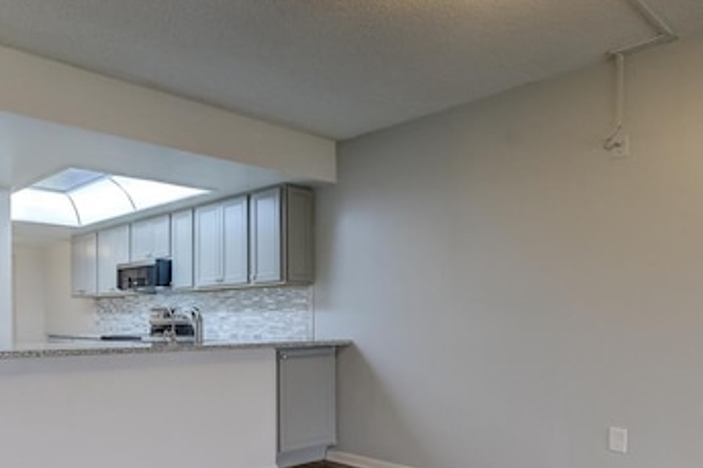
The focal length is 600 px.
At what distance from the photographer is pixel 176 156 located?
373cm

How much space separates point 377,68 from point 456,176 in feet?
3.28

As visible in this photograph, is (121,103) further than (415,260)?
No

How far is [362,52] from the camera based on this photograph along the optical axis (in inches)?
127

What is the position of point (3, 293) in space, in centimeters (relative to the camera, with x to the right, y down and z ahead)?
(-271, 44, 429)

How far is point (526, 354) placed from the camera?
3.69 m

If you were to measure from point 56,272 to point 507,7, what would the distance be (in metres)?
6.50

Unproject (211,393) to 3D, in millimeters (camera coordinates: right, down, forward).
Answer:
(-894, 1015, 3666)

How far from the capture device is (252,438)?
3.89 metres

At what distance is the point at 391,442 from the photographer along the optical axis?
4.20 metres

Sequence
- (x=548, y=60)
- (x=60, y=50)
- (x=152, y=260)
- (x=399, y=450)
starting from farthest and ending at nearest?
(x=152, y=260) > (x=399, y=450) > (x=548, y=60) > (x=60, y=50)

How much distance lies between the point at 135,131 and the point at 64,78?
1.55ft

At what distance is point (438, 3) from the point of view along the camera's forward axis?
2815 mm

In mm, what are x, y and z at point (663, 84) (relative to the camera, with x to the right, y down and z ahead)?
(1497, -709, 3426)

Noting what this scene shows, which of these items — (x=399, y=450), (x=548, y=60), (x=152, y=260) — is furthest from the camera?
(x=152, y=260)

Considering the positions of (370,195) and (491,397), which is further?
(370,195)

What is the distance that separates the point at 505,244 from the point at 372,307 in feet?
3.46

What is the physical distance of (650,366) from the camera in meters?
3.29

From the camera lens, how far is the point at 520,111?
3892 millimetres

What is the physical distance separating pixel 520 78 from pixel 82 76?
2426 mm

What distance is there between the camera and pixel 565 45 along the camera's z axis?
335 centimetres

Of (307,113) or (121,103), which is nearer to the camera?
(121,103)

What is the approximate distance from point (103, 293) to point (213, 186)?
8.67ft
